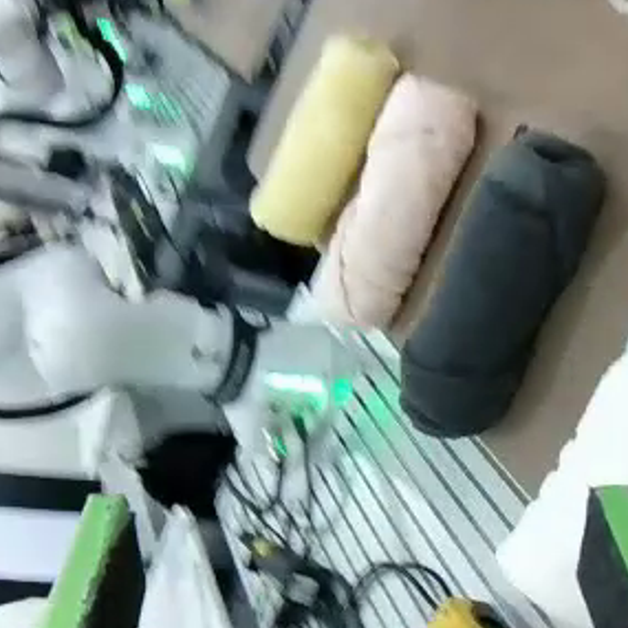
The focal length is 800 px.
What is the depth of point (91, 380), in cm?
87.1
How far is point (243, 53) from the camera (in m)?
1.900
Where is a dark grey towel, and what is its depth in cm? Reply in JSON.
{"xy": [538, 197], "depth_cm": 46.8}
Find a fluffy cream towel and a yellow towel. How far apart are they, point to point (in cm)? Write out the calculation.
Fluffy cream towel: at (426, 133), depth ≈ 61.1 cm
Yellow towel: at (302, 188), depth ≈ 80.0 cm
Gap in the image plane ≈ 11.4 cm
Depth gap = 80.0 − 61.1 = 18.9 cm
Total distance = √(gap in the image plane² + depth gap²) = √(11.4² + 18.9²) = 22.1 cm
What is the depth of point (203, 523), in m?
1.304
